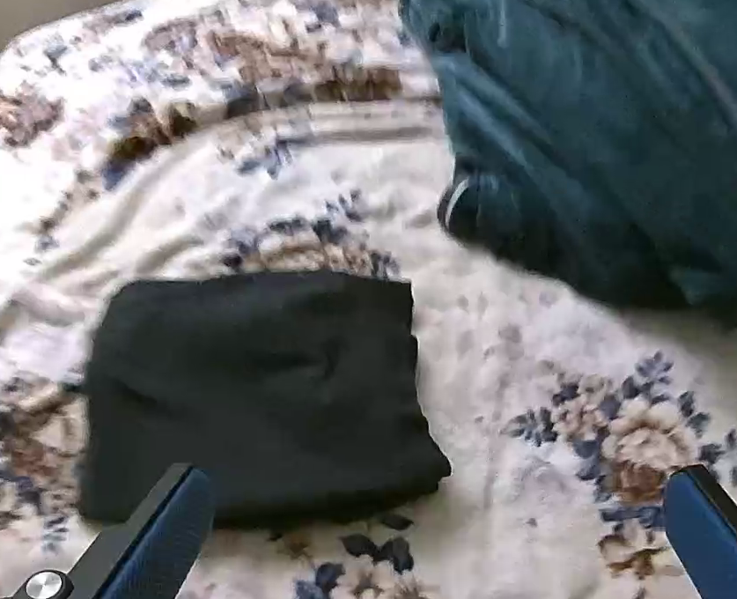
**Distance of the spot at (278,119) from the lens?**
Around 76.3 cm.

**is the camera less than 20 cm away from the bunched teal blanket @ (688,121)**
No.

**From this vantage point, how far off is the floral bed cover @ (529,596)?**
Around 39.0 cm.

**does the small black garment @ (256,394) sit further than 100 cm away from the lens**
No.

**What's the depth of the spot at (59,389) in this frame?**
Around 49.8 cm.

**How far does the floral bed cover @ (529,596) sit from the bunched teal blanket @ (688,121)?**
Around 44.3 cm.

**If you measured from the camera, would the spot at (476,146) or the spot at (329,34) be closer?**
The spot at (476,146).

